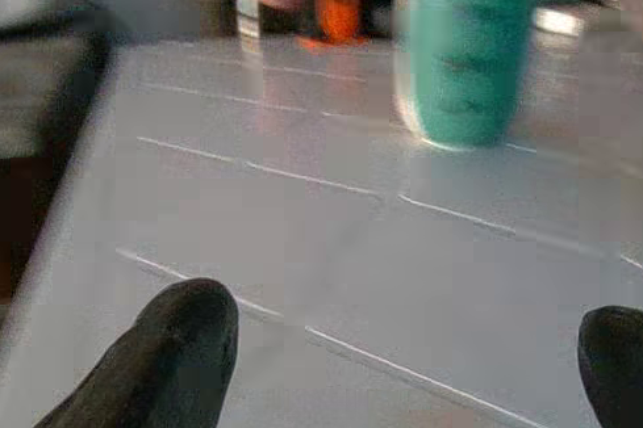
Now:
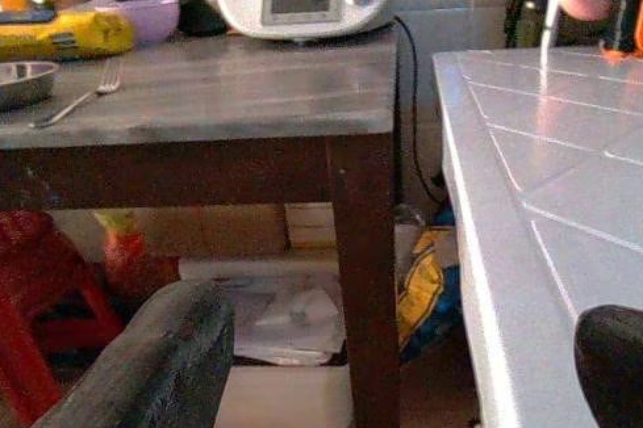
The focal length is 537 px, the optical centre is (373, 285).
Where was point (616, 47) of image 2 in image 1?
[309, 36]
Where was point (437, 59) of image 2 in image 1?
[120, 55]
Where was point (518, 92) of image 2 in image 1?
[192, 93]
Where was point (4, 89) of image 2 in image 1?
out of view
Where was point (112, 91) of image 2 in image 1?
out of view
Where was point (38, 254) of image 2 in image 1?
out of view
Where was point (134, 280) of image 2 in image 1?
out of view
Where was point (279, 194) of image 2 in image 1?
out of view
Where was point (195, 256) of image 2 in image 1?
out of view
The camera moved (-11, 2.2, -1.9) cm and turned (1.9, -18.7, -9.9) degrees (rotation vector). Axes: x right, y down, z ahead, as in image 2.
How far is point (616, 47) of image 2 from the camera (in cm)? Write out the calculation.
In image 1: (309, 36)
Lens distortion: small
With the camera's turn undone = (309, 36) rotated by (-1.9, 18.7, 9.9) degrees = (528, 59)
Shift in x = 528 - 616 = -88 px
Pixels from centre = 528 - 373 = 155 px
Depth = (focal length · move right - pixels from centre · move ahead) / shift = (537 · (-11) - 155 · (-1.9)) / (-88) = (-5907 - (-294.5)) / (-88) = -5612.5 / (-88) = 63.8 cm
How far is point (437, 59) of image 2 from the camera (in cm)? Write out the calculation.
In image 1: (120, 55)
Lens distortion: small
With the camera's turn undone = (120, 55) rotated by (-1.9, 18.7, 9.9) degrees = (349, 71)
Shift in x = 349 - 437 = -88 px
Pixels from centre = 349 - 373 = -24 px
Depth = (focal length · move right - pixels from centre · move ahead) / shift = (537 · (-11) - (-24) · (-1.9)) / (-88) = (-5907 - 45.6) / (-88) = -5952.6 / (-88) = 67.6 cm
